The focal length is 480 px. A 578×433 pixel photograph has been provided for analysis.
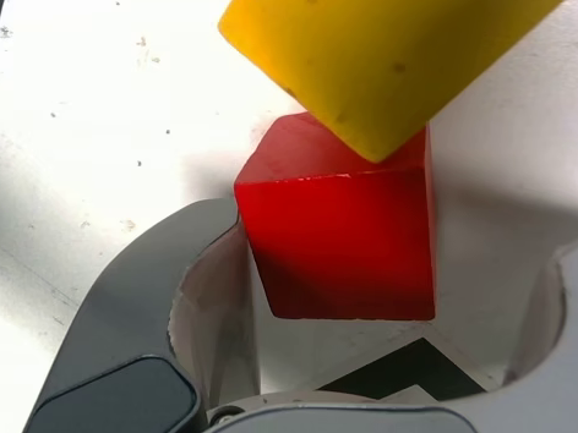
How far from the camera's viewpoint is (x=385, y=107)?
0.294 ft

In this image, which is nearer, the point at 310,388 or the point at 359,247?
the point at 359,247

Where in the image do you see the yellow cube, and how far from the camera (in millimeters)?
(390,34), 84 millimeters

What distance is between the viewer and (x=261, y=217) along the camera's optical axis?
109mm

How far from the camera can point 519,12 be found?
0.256 feet

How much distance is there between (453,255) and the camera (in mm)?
149

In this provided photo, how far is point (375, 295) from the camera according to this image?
0.370 feet

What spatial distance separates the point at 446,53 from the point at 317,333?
12.2 cm

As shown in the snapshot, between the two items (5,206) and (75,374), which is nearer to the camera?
(75,374)

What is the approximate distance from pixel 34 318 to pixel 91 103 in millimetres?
130

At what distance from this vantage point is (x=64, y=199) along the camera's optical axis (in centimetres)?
17.4

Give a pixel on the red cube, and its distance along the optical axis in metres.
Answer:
[341, 230], 0.106 metres

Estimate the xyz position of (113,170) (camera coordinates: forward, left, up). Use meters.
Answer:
(0.161, 0.061, 0.016)

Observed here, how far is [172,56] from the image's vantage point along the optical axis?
0.442 feet

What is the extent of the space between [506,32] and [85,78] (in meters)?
0.117

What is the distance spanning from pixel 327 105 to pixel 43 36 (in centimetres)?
9.9

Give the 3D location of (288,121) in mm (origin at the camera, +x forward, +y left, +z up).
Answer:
(130, 0, 25)

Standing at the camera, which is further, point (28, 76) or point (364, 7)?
point (28, 76)

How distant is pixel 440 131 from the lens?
130 mm
